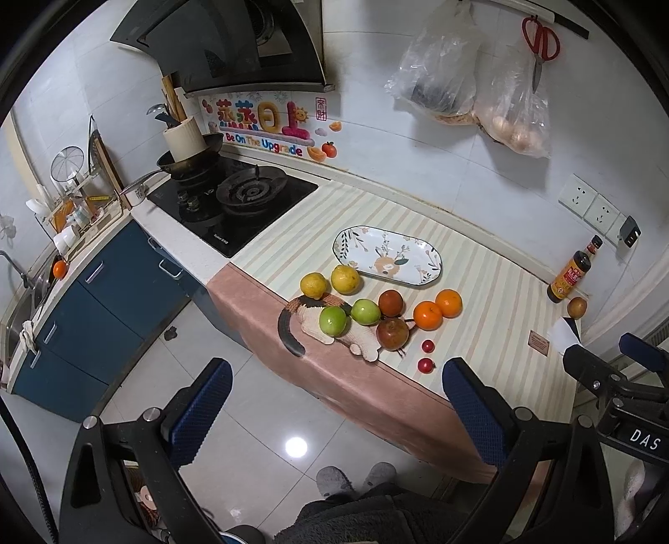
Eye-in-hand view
Would the claim that the green apple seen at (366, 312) is larger than the oval floral plate seen at (377, 252) be incorrect for the real objects? -> yes
Which one would leave less free room on a small plate if set down on it, the yellow lemon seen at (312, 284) or the oval floral plate seen at (377, 252)? -> the oval floral plate
